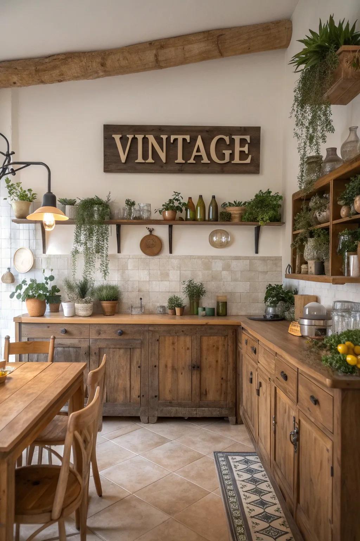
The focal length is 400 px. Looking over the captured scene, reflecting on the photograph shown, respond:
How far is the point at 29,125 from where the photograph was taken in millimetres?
4609

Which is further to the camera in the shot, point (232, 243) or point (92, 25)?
point (232, 243)

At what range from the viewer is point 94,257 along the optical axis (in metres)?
4.56

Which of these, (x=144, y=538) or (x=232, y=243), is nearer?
(x=144, y=538)

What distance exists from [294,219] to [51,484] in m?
2.92

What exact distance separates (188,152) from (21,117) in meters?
1.94

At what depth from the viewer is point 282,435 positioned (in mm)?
2588

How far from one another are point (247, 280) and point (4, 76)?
3366mm

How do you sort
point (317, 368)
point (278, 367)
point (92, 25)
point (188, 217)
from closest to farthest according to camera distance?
1. point (317, 368)
2. point (278, 367)
3. point (92, 25)
4. point (188, 217)

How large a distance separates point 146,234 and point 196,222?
63 cm

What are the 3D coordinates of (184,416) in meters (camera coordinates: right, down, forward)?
(0.04, 1.47, 4.08)

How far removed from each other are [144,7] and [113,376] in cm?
349

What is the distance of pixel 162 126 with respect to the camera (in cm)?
457

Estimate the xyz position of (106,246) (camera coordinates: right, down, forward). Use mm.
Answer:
(-833, -272, 4570)

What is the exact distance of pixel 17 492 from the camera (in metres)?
1.85

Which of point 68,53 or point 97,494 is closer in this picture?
point 97,494

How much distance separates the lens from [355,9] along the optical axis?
2.76 metres

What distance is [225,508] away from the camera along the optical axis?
2.62m

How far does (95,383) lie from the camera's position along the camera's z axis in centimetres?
228

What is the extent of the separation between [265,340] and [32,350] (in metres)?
1.80

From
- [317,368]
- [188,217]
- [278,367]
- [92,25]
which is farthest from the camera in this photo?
[188,217]

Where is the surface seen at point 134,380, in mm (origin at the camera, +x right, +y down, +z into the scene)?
(-463, 1113, 4082)

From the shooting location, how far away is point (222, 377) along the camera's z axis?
4090 mm
